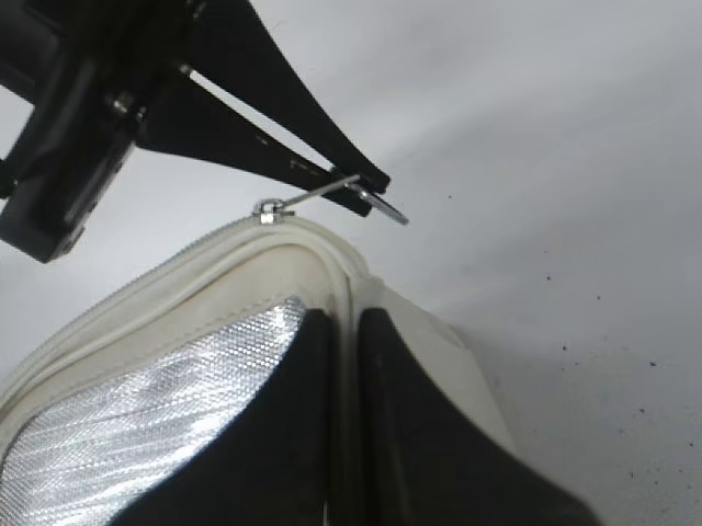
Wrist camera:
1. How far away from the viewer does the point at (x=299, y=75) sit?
Approx. 32.3 cm
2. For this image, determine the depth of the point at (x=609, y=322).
Approx. 20.8 cm
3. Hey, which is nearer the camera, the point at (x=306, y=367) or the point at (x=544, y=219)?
The point at (x=306, y=367)
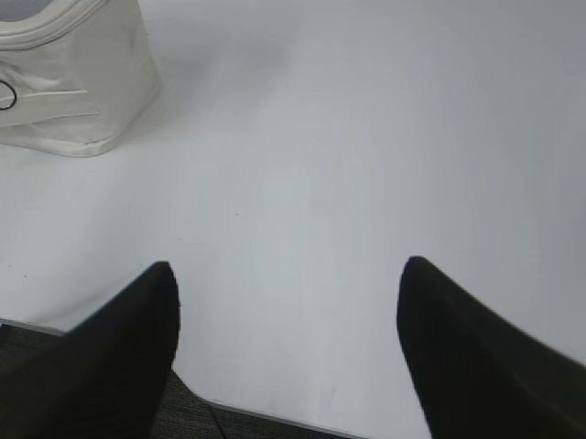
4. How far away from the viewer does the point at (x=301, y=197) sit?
Approx. 36.5 cm
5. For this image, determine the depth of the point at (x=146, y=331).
Approx. 9.6 cm
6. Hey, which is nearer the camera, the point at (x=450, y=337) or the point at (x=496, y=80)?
The point at (x=450, y=337)
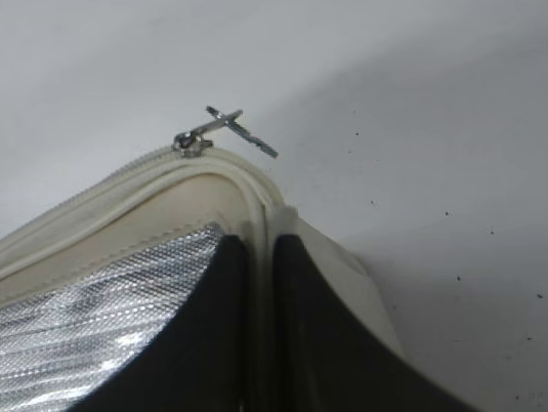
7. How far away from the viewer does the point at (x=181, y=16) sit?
Approx. 33.3 cm
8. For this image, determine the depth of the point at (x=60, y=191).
Approx. 34.0 cm
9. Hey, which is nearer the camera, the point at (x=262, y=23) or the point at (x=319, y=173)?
The point at (x=319, y=173)
